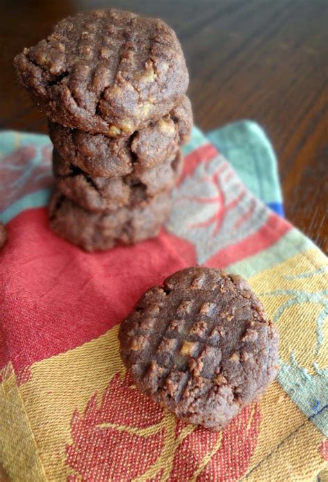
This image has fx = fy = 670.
[INFO] width across the chocolate cookie at (105, 71) (centimeters): 5.8
[INFO] the chocolate cookie at (105, 71) observed depth (centimeters): 22.6
